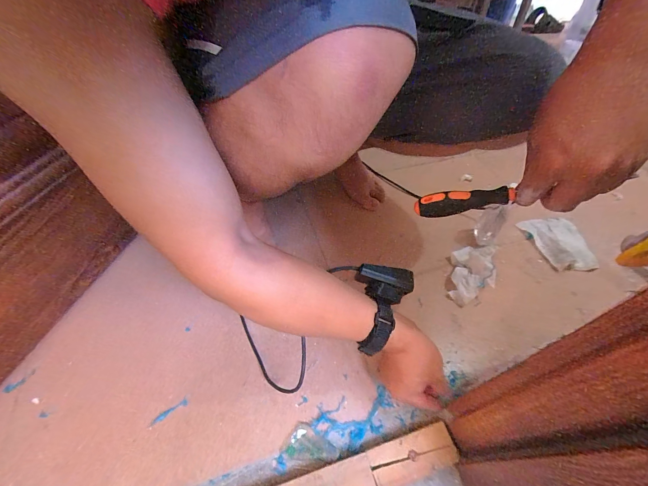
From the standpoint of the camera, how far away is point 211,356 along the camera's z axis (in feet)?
1.47

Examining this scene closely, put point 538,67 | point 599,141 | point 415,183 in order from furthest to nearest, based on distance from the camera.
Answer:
1. point 415,183
2. point 538,67
3. point 599,141

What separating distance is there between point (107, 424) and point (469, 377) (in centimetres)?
52.0

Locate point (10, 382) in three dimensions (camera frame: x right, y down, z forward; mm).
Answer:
(-453, 202, 414)

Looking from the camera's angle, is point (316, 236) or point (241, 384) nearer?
point (241, 384)

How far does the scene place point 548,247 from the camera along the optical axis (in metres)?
0.57

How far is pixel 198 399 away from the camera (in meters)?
0.41

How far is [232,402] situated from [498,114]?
54.0cm

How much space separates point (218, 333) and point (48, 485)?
0.820 ft

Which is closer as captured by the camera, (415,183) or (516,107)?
(516,107)

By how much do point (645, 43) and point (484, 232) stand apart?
0.42 metres

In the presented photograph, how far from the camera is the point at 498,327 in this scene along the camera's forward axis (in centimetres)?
50.5

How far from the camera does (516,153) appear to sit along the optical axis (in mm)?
672

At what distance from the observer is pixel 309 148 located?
19.6 cm

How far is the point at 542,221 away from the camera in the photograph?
0.62 metres

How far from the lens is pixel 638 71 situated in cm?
19.8

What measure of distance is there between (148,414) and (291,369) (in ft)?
0.66

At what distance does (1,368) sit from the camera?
421 millimetres

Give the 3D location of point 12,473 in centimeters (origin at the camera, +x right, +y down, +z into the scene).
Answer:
(-38.4, 28.4, 35.4)

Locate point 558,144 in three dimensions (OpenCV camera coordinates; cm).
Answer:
(17.9, -7.6, 21.8)

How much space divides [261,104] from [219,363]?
39.6 cm

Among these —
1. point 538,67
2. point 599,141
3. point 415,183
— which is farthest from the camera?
point 415,183

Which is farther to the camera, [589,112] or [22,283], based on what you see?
[22,283]
